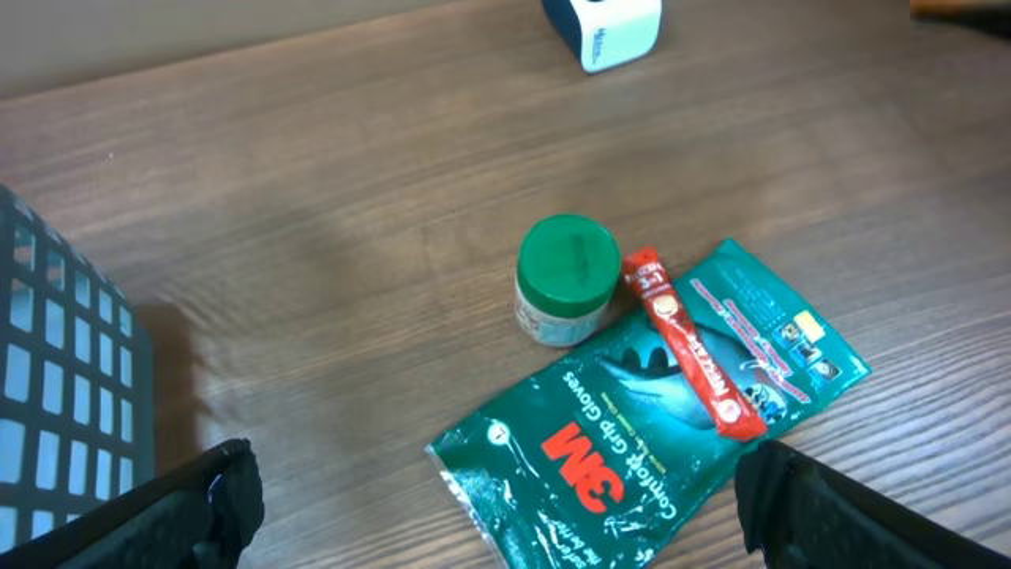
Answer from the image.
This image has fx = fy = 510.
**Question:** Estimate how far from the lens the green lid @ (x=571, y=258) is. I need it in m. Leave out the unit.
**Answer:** 0.326

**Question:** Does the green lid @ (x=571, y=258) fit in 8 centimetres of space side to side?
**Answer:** Yes

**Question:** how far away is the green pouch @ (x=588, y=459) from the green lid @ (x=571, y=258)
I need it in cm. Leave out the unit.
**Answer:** 13.2

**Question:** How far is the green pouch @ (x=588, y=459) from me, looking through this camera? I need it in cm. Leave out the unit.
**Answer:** 33.5

